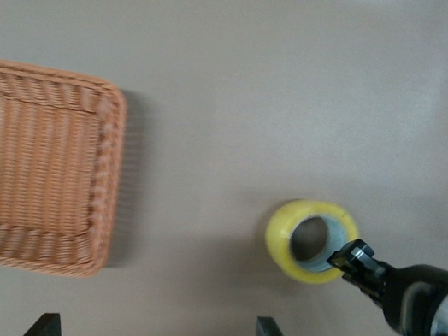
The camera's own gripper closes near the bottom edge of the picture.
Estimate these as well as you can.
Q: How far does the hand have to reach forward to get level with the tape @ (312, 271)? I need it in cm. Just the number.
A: 28.5
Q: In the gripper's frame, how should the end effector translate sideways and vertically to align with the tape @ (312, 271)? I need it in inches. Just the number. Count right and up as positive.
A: [+7.5, -1.9]
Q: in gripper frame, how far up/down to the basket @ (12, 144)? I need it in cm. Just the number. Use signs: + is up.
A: +12.4
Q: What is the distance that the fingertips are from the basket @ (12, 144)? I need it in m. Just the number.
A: 0.387
